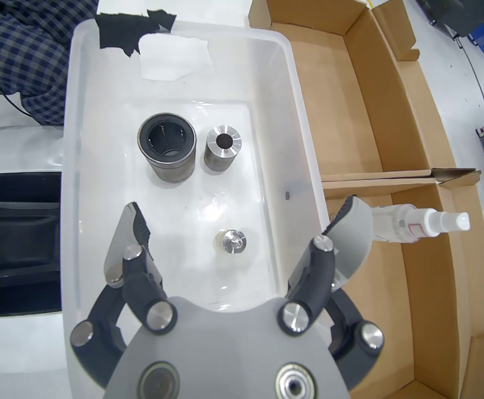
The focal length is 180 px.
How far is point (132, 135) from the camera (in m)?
0.223
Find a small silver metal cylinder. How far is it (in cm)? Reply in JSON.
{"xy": [224, 141], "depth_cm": 19.8}
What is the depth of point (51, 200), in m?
0.501
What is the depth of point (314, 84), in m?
0.299
